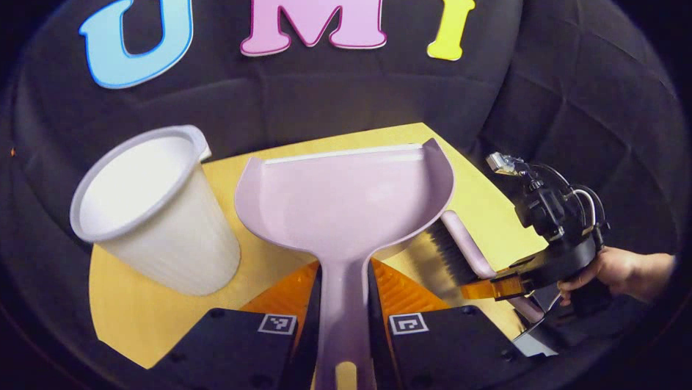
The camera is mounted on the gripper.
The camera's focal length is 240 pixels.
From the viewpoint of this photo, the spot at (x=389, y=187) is 180 millimetres away.
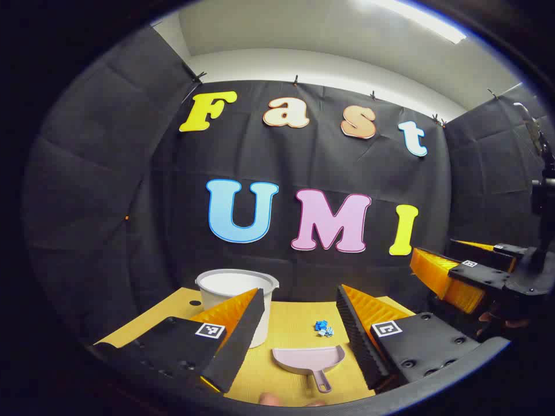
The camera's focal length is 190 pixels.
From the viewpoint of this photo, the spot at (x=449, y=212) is 761 millimetres away.
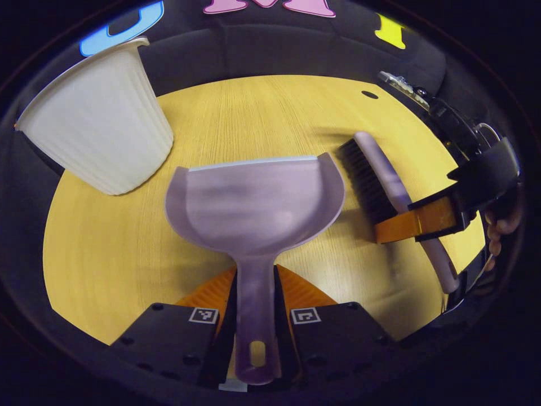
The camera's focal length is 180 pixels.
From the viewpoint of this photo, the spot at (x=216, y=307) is 77 millimetres away.
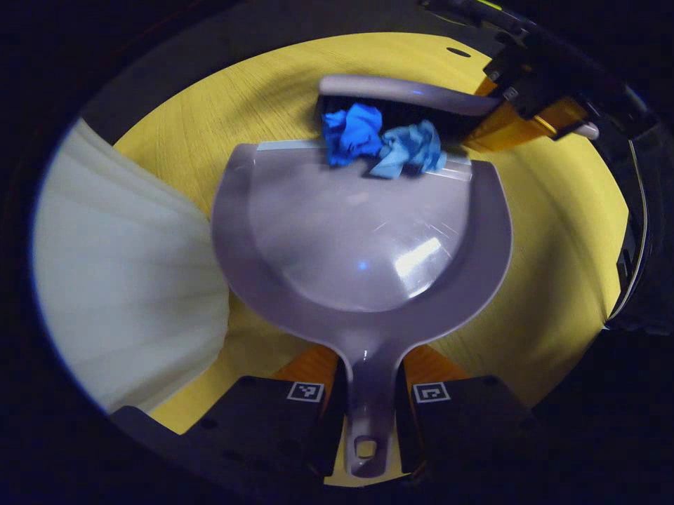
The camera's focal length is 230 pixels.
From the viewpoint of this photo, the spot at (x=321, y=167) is 150 millimetres away.
